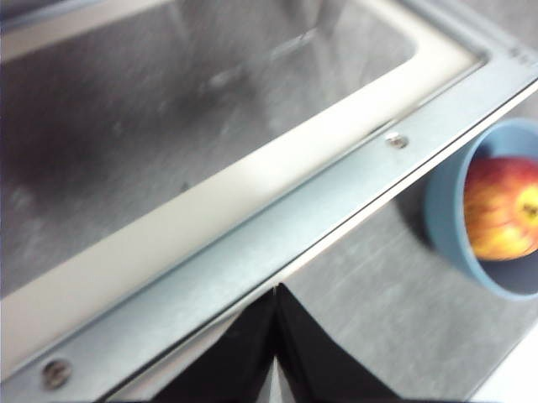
(1) If someone slid the apple farther out on the gripper's same side, would it move right or left as seen by the camera?
Solution: Right.
(2) If you push the apple toward the centre of the photo, on which side of it are you, left or right?
Solution: Right.
